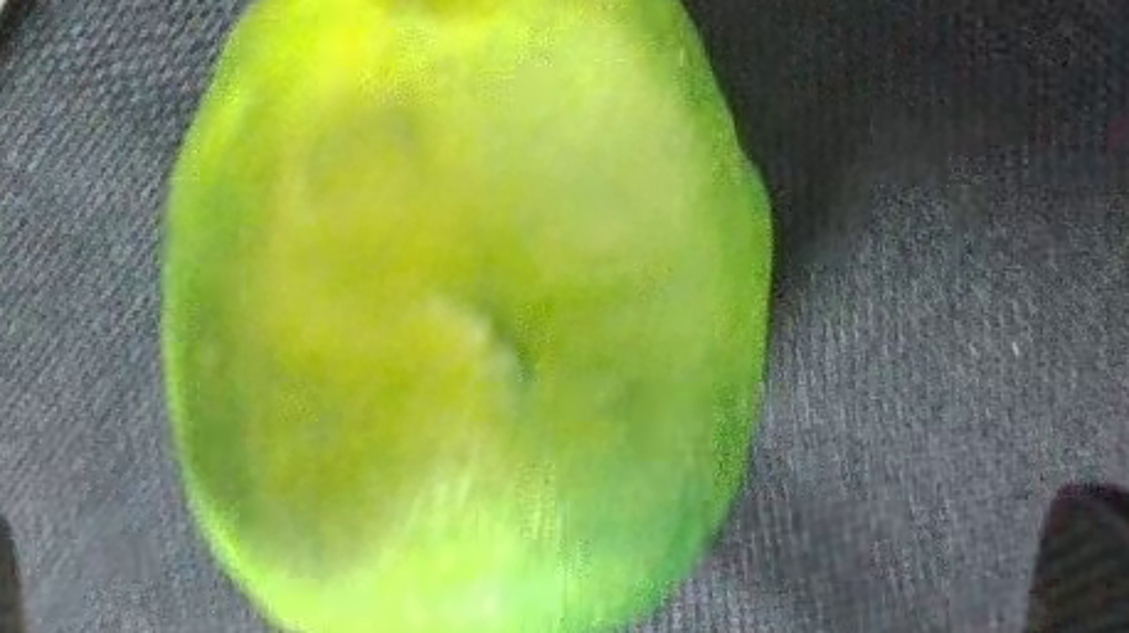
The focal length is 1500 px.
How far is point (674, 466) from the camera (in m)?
0.137
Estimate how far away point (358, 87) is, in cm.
13.2
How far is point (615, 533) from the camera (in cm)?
13.7
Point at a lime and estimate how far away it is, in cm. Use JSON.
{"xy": [469, 274], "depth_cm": 12.9}
